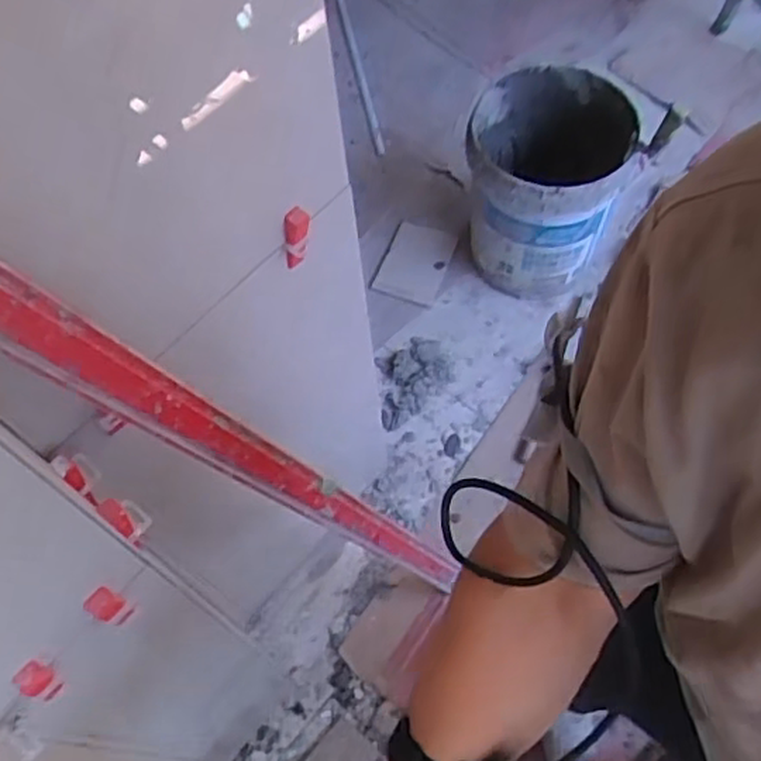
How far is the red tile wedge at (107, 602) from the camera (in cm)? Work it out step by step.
Endpoints: (115, 592), (93, 618)
Real size ~ 2.7 cm
Size in pixels = sqrt((115 - 93)**2 + (618 - 592)**2) = 34 px
Focal length ~ 790 px
Distance from the camera = focal length * real size / size in pixels = 790 * 2.7 / 34 = 62.7 cm
